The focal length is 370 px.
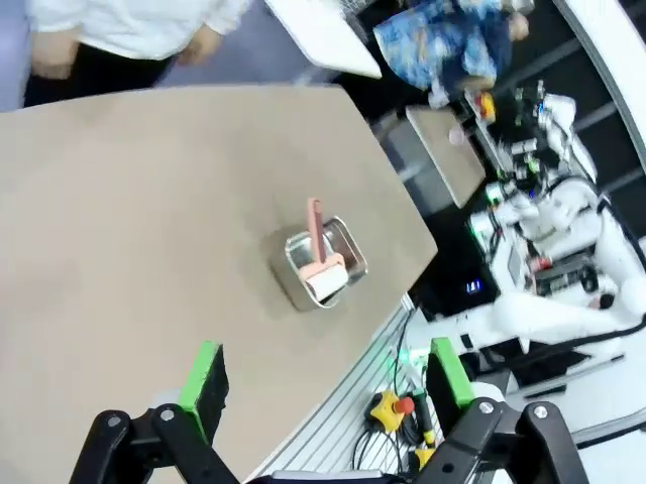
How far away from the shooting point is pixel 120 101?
0.492m

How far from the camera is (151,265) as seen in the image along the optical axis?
17.42 inches

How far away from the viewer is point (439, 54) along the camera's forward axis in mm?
1557

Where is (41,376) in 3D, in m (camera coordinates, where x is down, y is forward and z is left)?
(0.136, 0.289, 0.295)

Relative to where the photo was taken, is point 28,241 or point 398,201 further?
point 398,201

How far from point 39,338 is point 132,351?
0.115 meters

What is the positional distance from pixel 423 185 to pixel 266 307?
2493mm

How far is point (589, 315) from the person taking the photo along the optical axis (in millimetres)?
697

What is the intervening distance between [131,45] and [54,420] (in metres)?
0.646

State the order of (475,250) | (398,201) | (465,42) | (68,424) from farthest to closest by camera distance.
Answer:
(475,250) > (465,42) > (398,201) > (68,424)

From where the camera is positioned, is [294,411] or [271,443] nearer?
[271,443]

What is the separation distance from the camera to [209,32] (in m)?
0.730

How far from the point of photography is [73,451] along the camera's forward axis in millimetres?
278

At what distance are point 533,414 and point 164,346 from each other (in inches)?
16.41

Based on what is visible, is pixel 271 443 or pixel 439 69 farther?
pixel 439 69

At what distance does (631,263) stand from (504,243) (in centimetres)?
159.9

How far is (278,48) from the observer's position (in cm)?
260.8

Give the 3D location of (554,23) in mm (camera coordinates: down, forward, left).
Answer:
(-2607, 3071, -2708)

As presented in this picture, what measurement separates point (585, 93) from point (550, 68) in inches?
20.55

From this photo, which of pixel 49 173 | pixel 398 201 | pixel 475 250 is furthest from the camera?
pixel 475 250

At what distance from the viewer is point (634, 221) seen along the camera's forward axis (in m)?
3.415

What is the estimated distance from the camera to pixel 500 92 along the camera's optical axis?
12.462ft

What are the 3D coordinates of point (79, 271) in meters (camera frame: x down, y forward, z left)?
(0.028, 0.367, 0.286)
